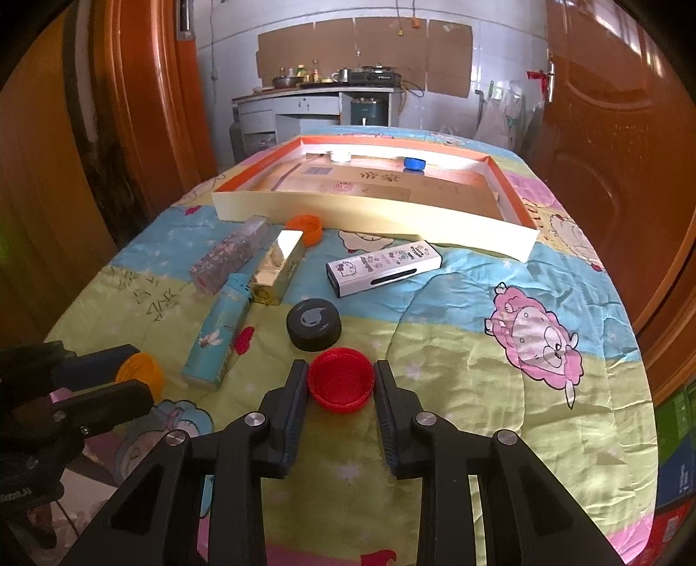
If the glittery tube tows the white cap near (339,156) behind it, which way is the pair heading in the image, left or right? Left.
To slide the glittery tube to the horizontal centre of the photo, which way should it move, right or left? Right.
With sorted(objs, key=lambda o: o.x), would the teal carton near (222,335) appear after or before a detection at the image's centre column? Before.
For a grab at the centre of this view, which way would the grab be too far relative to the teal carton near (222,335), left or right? Right.
